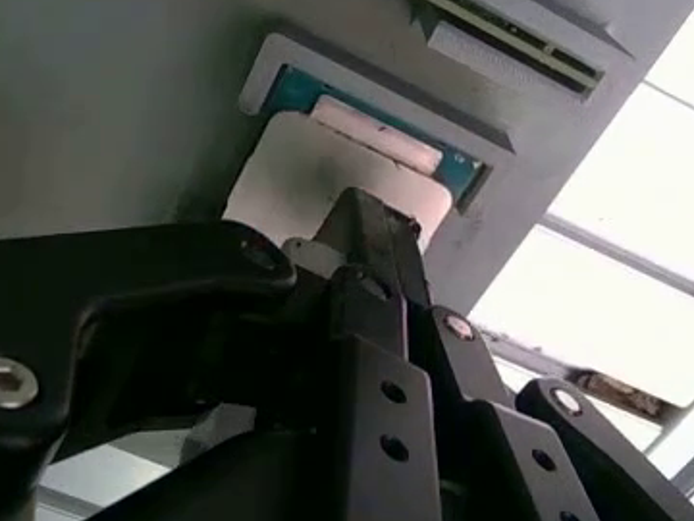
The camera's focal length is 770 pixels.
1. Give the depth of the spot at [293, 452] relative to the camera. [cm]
8.9
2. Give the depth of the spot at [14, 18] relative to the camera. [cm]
15.9
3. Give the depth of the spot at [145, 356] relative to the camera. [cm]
10.2
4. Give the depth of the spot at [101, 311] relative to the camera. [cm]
8.9
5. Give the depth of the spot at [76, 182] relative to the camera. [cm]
17.8
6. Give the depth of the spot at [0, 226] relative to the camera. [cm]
18.4
